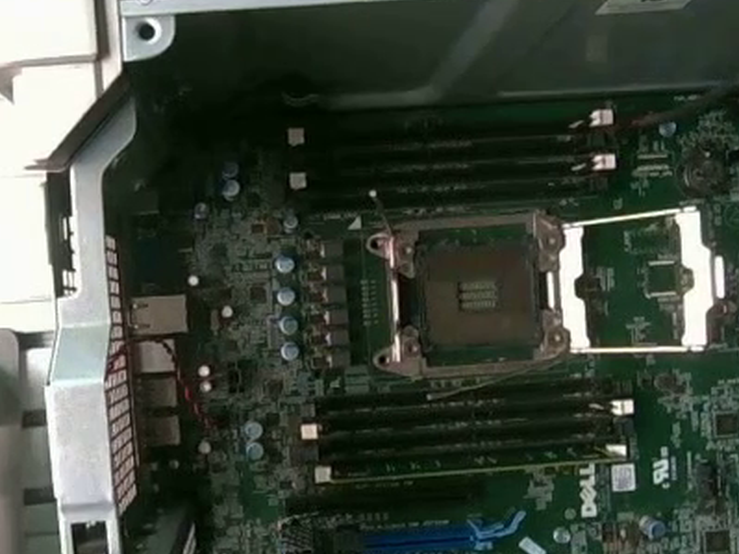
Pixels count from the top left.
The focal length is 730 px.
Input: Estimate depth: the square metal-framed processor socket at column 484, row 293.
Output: It's 35.9 cm away.
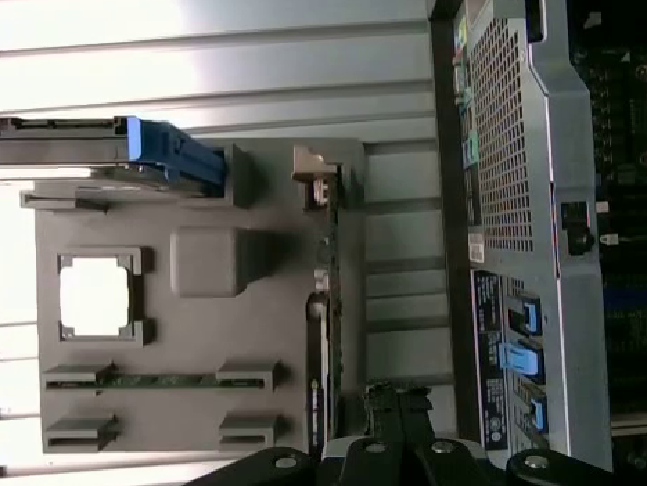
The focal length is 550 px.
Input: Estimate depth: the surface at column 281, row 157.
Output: It's 36.5 cm away.
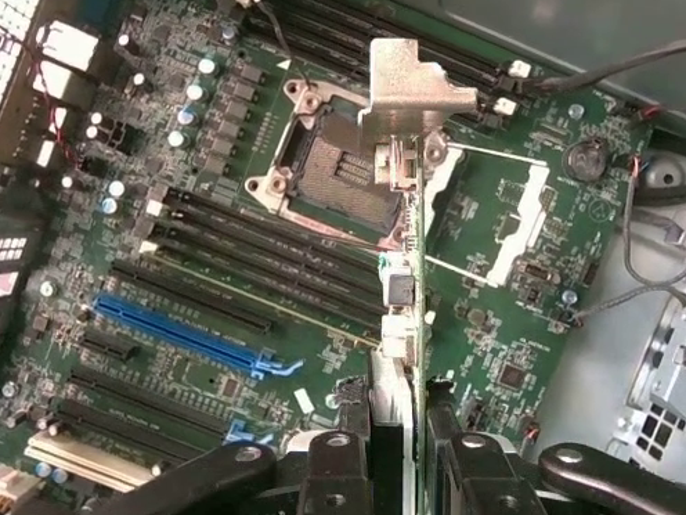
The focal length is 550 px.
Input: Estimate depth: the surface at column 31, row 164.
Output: It's 28.4 cm away.
